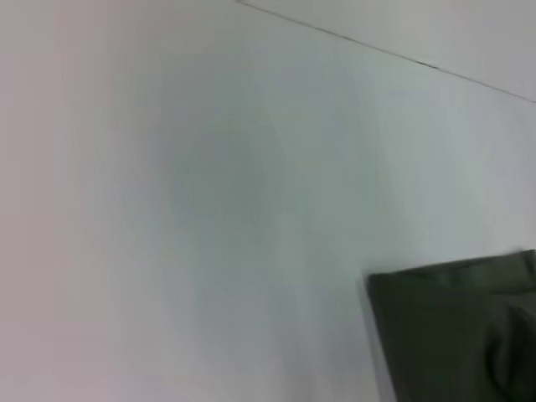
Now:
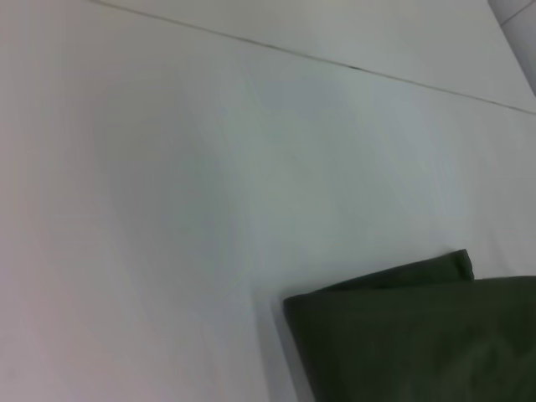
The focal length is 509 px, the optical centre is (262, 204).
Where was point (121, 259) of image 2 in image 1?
[228, 223]
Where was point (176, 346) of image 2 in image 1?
[274, 305]
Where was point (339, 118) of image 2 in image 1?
[416, 114]
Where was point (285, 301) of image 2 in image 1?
[368, 277]
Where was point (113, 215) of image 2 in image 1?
[222, 184]
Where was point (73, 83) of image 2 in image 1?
[189, 64]
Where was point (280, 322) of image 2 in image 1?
[363, 297]
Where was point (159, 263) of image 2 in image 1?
[259, 230]
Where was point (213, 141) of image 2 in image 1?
[305, 126]
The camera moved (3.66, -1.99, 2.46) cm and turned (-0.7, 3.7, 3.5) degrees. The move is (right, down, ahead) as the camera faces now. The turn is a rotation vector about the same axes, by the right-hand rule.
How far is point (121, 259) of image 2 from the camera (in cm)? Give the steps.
In image 1: (228, 223)
Lens distortion: small
With the camera's turn undone = (228, 223) rotated by (0.7, -3.7, -3.5) degrees = (196, 220)
Shift in x = 196 - 121 = 75 px
Pixels from centre = 196 - 262 = -66 px
Depth = (focal length * move right - pixels from centre * move ahead) / shift = (509 * 3.66 - (-66) * 2.46) / 75 = (1862.94 - (-162.36)) / 75 = 2025.3 / 75 = 27.0 cm
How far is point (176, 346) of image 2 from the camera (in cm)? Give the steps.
In image 1: (274, 305)
Lens distortion: small
With the camera's turn undone = (274, 305) rotated by (0.7, -3.7, -3.5) degrees = (247, 299)
Shift in x = 247 - 176 = 71 px
Pixels from centre = 247 - 262 = -15 px
Depth = (focal length * move right - pixels from centre * move ahead) / shift = (509 * 3.66 - (-15) * 2.46) / 71 = (1862.94 - (-36.9)) / 71 = 1899.84 / 71 = 26.8 cm
